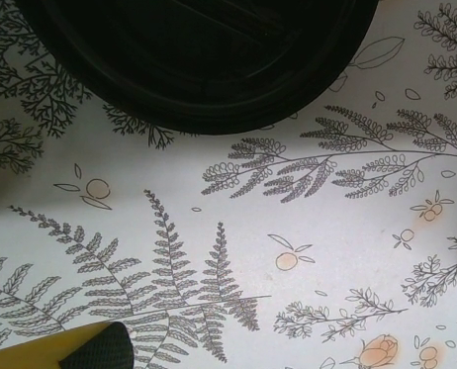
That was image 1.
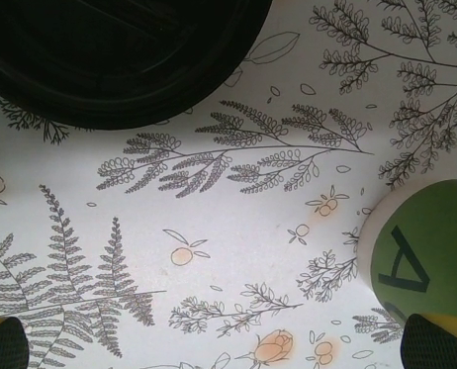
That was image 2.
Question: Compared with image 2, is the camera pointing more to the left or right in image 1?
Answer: Left

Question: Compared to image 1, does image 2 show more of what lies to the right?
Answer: Yes

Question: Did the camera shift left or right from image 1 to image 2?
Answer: Right

